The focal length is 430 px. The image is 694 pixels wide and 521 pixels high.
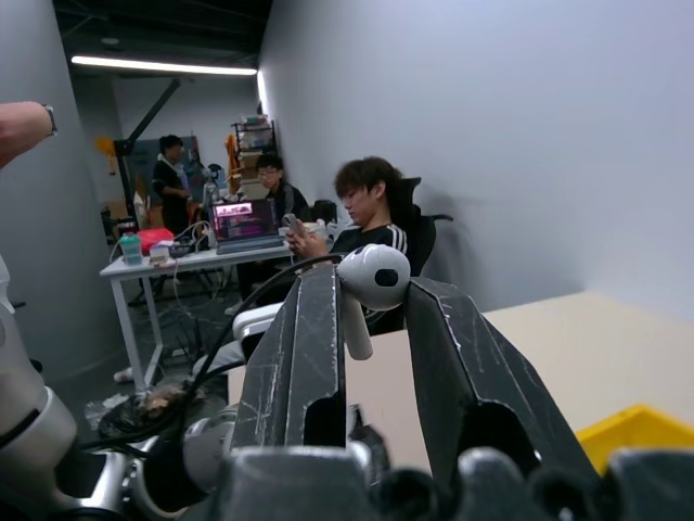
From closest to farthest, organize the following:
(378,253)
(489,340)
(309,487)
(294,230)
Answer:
(309,487) < (489,340) < (378,253) < (294,230)

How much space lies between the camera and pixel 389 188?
4.529 feet

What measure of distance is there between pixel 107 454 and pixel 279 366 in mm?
354

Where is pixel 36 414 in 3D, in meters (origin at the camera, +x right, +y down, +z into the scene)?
(-0.199, 0.101, 0.274)

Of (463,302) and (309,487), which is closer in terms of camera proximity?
(309,487)

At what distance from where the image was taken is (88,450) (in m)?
0.33

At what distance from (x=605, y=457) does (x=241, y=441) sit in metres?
0.45

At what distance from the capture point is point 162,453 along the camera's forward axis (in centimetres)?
32.9

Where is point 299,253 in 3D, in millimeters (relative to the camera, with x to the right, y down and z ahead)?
(-136, -19, 1376)

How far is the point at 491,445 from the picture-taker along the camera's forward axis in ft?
0.21

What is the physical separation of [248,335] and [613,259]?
83.6cm

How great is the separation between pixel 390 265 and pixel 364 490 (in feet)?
0.20

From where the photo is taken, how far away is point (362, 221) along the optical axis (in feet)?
4.60

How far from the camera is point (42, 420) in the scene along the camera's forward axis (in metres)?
0.28

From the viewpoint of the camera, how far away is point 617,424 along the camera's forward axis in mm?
390

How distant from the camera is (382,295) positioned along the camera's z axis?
9.9cm

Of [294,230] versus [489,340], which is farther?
[294,230]

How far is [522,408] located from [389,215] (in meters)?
1.36

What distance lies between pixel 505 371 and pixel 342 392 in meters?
0.03

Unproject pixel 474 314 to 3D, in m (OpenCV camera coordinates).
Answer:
(0.023, 0.010, 0.075)

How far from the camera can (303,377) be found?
0.204 feet

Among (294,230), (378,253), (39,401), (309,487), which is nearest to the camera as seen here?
(309,487)
